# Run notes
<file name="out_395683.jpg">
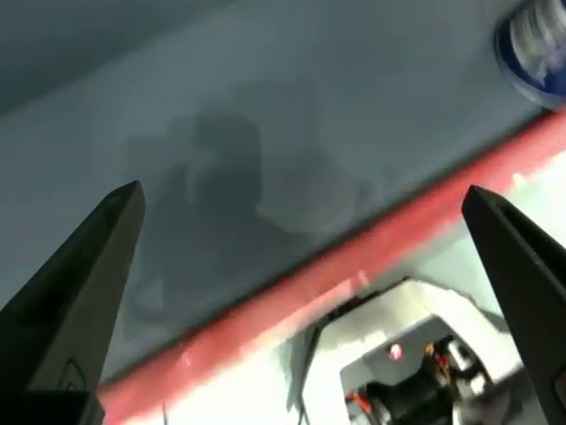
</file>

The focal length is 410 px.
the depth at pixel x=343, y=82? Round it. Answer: ~0.23 m.
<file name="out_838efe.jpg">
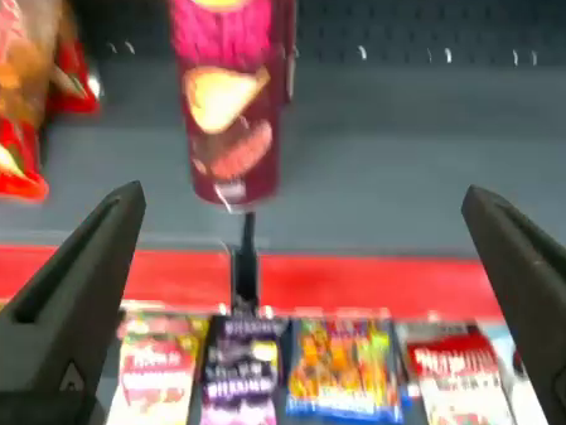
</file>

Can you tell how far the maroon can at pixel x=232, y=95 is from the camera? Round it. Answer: ~0.23 m.
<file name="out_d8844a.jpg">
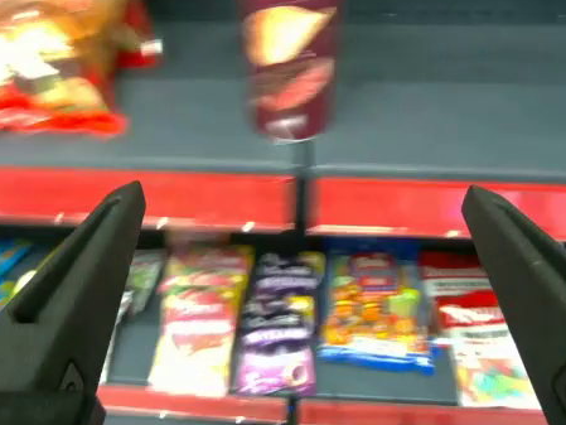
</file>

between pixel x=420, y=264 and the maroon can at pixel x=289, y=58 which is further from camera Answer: Pixel x=420, y=264.
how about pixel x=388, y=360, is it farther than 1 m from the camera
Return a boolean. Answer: False
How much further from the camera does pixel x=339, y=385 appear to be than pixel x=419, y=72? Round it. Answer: ~0.19 m.
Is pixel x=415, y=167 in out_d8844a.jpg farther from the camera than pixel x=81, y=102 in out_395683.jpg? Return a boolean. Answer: True
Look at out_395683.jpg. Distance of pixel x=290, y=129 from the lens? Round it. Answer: ~0.22 m.
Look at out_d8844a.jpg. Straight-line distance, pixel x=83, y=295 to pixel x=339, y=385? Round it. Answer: ~0.58 m.
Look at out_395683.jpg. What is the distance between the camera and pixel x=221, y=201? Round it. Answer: ~0.21 m.
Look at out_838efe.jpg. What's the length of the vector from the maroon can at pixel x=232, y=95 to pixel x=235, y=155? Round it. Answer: ~0.04 m.
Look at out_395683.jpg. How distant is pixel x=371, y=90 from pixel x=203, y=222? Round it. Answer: ~0.12 m.
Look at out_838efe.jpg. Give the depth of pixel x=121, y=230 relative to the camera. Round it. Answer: ~0.11 m.
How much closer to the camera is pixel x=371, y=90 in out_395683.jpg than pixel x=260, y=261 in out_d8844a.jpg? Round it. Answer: 0.52 m.
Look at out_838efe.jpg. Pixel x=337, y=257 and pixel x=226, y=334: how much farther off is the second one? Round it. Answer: ~0.40 m.
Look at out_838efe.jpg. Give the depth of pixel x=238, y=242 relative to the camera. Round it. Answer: ~0.27 m.
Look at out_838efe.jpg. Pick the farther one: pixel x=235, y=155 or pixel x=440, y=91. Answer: Pixel x=440, y=91.
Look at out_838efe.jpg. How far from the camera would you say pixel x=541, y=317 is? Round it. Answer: ~0.09 m.
